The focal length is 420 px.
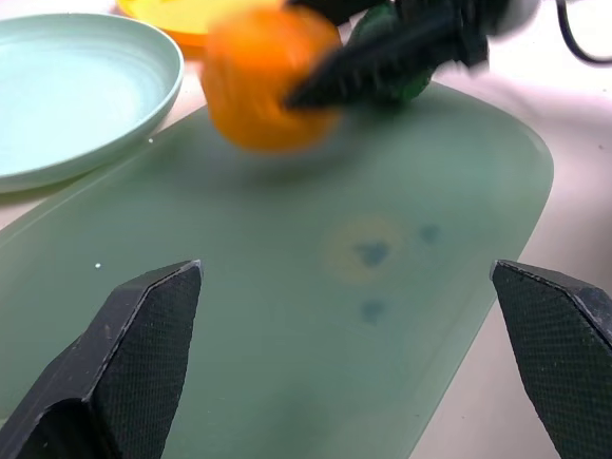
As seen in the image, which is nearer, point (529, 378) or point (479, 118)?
point (529, 378)

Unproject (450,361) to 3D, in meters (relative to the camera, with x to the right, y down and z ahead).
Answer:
(0.057, 0.052, 0.163)

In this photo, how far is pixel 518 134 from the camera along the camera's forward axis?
0.262 metres

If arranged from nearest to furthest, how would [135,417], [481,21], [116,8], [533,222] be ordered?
[135,417], [481,21], [533,222], [116,8]

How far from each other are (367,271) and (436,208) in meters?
0.057

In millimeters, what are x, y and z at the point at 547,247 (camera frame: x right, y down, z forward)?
(119, 9, 203)

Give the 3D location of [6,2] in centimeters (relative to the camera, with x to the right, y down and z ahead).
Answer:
(-29.2, -22.2, 41.0)

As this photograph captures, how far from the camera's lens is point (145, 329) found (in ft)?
0.233

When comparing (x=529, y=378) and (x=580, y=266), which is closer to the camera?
(x=529, y=378)

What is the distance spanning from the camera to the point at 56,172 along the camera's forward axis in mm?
219

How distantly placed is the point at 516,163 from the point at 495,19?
91 mm

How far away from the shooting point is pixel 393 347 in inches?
6.55

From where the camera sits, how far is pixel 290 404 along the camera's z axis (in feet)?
0.491

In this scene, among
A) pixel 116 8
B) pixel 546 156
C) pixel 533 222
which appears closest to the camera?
pixel 533 222

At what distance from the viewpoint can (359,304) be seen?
0.591ft

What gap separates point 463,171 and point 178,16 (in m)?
0.292

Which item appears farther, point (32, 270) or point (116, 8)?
point (116, 8)

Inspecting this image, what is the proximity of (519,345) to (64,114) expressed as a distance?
0.301m

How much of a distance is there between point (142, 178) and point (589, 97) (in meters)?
0.305

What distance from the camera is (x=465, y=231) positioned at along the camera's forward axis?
209mm

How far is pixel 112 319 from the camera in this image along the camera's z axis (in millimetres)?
68

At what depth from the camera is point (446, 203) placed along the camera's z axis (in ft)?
0.727

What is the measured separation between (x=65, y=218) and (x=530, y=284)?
0.214m
